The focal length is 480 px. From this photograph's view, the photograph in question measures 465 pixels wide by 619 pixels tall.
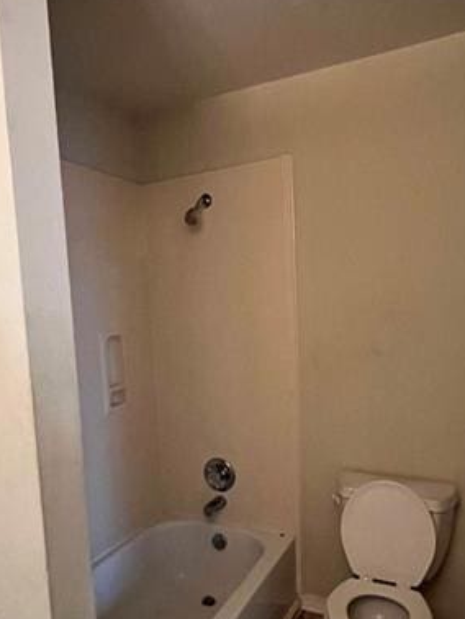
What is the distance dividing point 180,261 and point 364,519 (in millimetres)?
1441

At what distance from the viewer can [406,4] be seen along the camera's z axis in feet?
5.68

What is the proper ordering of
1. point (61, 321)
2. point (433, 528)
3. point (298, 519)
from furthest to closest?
point (298, 519) > point (433, 528) > point (61, 321)

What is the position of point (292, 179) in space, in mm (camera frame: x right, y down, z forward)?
(246, -538, 2200)

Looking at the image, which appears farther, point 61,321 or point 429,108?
point 429,108

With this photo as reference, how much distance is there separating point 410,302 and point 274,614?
145cm

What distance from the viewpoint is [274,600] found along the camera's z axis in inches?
76.8

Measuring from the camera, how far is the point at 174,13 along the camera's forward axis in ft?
5.43

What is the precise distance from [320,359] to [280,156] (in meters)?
0.90

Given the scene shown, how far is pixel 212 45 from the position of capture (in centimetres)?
187

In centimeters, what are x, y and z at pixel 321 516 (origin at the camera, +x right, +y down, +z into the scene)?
(41, 97, 215)

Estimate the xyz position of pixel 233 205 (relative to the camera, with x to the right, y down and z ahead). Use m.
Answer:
(-0.01, -0.45, 2.31)

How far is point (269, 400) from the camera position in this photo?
2252 mm

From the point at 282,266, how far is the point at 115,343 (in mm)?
847

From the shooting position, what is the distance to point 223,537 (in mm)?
2268

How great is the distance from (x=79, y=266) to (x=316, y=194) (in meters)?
1.06

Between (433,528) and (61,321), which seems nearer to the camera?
(61,321)

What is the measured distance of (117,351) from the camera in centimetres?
224

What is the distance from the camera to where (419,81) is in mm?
2005

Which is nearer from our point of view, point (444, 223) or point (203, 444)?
point (444, 223)

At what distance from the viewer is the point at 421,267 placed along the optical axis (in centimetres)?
200

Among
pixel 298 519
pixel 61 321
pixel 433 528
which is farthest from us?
pixel 298 519

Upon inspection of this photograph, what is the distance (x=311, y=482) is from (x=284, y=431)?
0.86 feet
